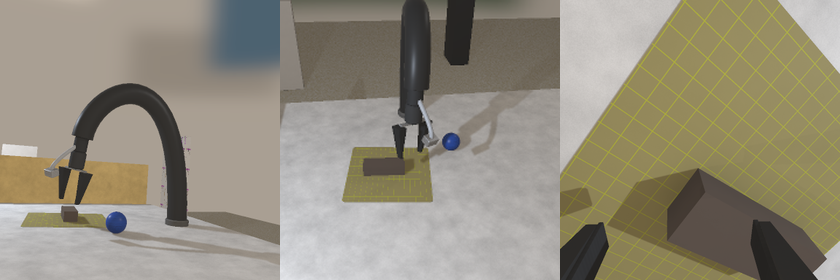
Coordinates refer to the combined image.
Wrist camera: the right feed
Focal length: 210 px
(1) Pixel (630, 37) is how far from the block @ (727, 226)?
A: 15 cm
B: 10 cm
Solution: A
(2) How far back from the lens is the block @ (727, 226)?
A: 16 cm
B: 8 cm
C: 33 cm
D: 4 cm
Solution: A
(3) I need the actual distance from pixel (818, 232) to pixel (673, 15), not the on-screen one.
A: 25 cm
B: 51 cm
Solution: A
(4) Camera distance of pixel (630, 37)?
A: 14 cm
B: 9 cm
Solution: A
(5) Which one is deeper in the image, pixel (673, 15) or pixel (734, 254)?
A: pixel (673, 15)
B: pixel (734, 254)
Solution: B
(6) Roughly how far is pixel (775, 124) from pixel (563, 147) in the actual scene?
A: 25 cm
B: 17 cm
C: 12 cm
D: 36 cm
Solution: B
(7) please estimate depth for pixel (563, 147)
A: 8 cm
B: 16 cm
Solution: B
